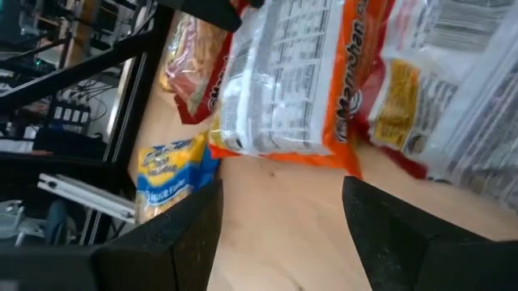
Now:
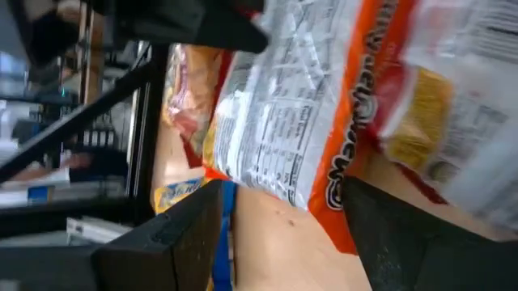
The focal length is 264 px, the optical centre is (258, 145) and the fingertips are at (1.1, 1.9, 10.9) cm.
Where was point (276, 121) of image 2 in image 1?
[284, 81]
